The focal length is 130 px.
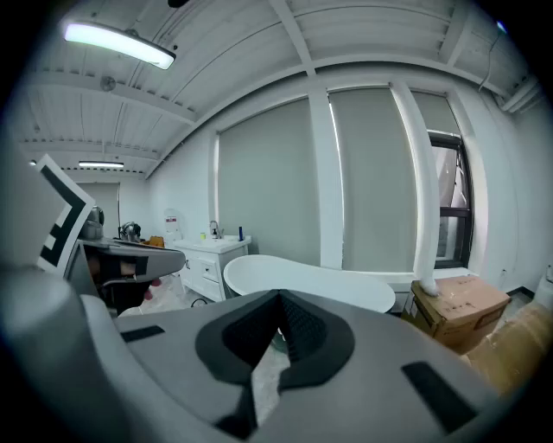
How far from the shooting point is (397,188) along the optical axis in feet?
3.193

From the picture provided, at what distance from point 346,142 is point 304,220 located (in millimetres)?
950

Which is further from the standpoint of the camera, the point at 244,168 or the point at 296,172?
the point at 244,168

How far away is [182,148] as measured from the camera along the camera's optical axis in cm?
218.2

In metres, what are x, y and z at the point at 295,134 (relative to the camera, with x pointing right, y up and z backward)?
(0.202, 1.086, -1.346)

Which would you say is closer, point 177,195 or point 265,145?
point 265,145

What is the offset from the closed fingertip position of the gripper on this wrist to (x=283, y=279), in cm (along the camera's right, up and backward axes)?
(5.9, -49.3, -117.9)

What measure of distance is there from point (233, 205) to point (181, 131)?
206.0 cm

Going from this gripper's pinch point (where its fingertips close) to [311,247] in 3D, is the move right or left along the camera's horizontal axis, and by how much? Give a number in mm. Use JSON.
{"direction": "right", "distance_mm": 364}

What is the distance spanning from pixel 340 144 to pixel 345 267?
50.92 inches

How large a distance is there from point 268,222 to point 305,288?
0.860 meters

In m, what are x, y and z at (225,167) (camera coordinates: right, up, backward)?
(-0.841, 0.928, -1.859)

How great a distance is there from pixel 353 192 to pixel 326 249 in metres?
0.627

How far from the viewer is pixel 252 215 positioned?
5.556ft

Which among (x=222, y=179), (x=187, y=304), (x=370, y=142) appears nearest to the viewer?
(x=370, y=142)

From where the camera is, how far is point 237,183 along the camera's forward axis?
1768 mm

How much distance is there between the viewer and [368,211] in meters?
1.121

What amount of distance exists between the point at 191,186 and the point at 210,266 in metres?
1.663

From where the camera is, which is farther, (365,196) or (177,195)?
(177,195)

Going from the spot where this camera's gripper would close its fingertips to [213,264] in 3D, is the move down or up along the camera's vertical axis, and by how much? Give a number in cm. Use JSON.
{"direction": "down", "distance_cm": 30.9}

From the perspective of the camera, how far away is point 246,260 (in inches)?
48.98

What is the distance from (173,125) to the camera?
1710mm

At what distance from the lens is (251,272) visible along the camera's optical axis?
1.237 m

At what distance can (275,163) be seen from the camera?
1493 mm

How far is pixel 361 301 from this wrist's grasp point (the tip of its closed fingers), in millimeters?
1290

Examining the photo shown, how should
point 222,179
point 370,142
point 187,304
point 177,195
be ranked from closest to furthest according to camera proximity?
point 370,142, point 187,304, point 222,179, point 177,195

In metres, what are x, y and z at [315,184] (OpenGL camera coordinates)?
(0.391, 0.443, -1.317)
